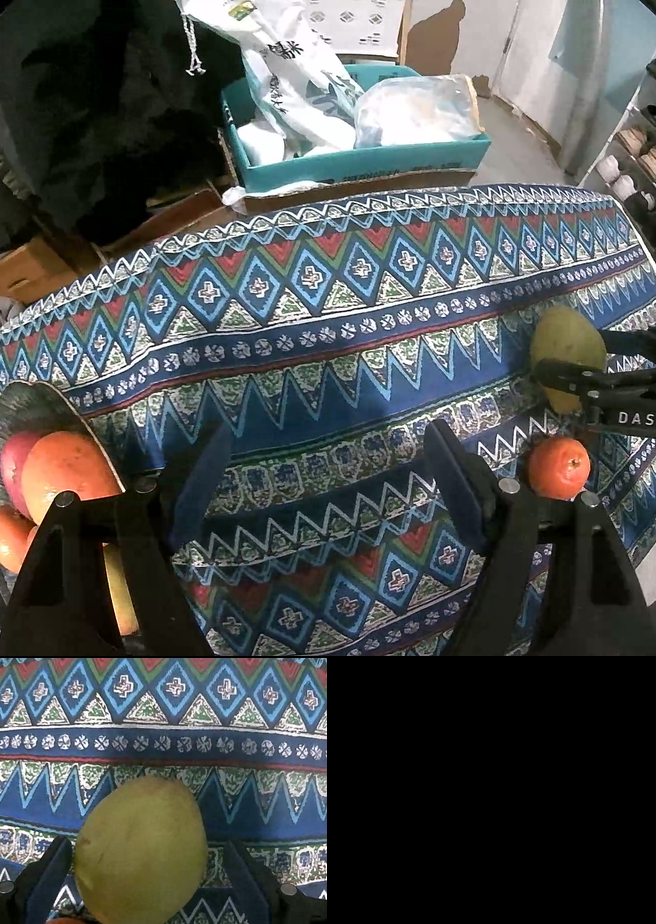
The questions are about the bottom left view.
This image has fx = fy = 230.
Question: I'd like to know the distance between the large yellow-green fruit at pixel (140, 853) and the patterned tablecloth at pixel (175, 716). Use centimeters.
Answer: Around 9.8cm

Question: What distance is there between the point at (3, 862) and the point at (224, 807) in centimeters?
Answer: Around 16.4cm

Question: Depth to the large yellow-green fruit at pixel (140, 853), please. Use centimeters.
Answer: Around 9.4cm

